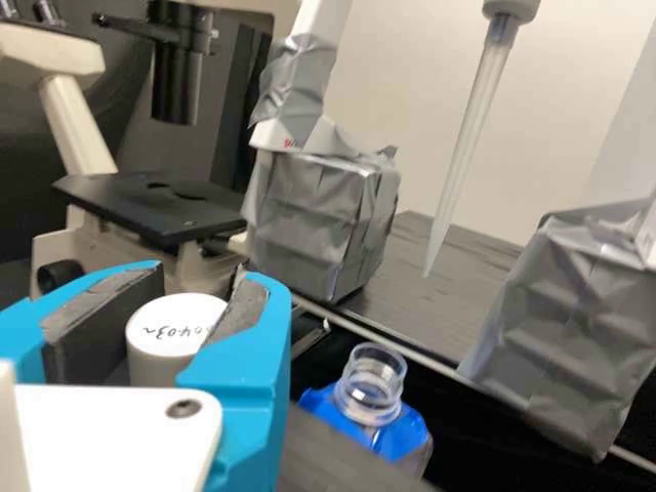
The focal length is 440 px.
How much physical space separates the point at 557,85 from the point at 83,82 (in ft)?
2.459

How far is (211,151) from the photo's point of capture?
1180 millimetres

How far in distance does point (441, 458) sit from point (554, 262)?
0.311 m

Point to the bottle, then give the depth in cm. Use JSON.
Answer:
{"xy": [371, 394], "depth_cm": 26.1}

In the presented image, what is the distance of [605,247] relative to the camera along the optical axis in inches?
9.97

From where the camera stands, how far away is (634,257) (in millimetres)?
248

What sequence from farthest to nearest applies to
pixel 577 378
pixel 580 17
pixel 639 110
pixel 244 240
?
pixel 580 17 > pixel 639 110 > pixel 244 240 > pixel 577 378

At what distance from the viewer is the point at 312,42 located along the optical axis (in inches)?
13.62

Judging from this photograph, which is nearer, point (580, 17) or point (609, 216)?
point (609, 216)

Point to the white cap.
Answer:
(175,330)

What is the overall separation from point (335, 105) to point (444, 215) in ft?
2.580

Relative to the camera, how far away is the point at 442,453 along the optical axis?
0.486 m

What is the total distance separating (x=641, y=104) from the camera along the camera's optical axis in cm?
46.6

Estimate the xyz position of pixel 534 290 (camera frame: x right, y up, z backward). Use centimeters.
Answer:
(12.4, -2.6, -27.0)

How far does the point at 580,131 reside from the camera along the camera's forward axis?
0.784m

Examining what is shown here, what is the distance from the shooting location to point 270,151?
1.232 ft

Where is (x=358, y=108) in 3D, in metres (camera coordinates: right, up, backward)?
(0.067, 0.305, -0.982)

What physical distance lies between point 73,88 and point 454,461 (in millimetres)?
610

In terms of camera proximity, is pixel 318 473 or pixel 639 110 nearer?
pixel 318 473
